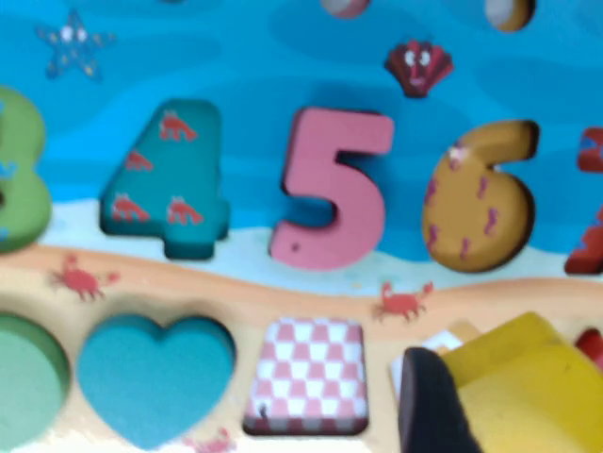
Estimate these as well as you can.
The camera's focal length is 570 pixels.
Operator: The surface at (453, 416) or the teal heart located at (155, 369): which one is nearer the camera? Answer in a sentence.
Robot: When the surface at (453, 416) and the teal heart located at (155, 369) are compared by distance to the camera, the closer is the surface at (453, 416).
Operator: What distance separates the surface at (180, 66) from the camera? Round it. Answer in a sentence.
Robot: The surface at (180, 66) has a depth from the camera of 13 centimeters.
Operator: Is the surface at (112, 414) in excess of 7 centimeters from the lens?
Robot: Yes
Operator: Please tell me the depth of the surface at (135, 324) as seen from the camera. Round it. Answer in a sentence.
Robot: From the lens, the surface at (135, 324) is about 14 centimeters away.
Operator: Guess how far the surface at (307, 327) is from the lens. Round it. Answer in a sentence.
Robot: The surface at (307, 327) is at a depth of 15 centimeters.
